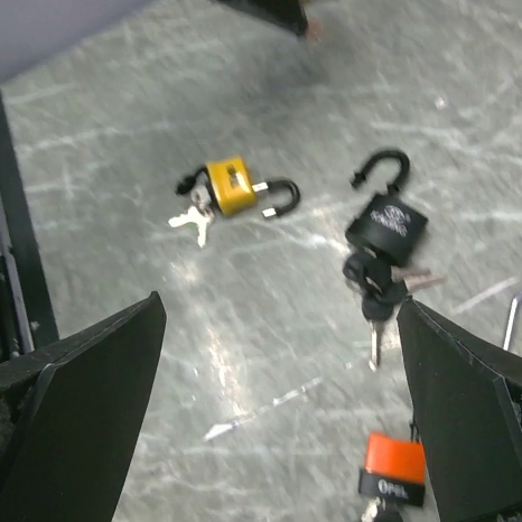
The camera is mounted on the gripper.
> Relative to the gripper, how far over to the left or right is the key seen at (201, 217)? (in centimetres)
Left by 8.9 centimetres
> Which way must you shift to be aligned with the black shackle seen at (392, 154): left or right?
Right
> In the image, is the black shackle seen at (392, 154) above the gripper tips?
Yes
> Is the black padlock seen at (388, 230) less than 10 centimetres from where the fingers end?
No
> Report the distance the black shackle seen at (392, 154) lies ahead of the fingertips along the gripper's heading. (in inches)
10.1 inches
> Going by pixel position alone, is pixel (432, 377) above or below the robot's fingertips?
Below
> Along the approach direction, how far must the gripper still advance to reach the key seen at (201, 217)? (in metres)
0.224 metres
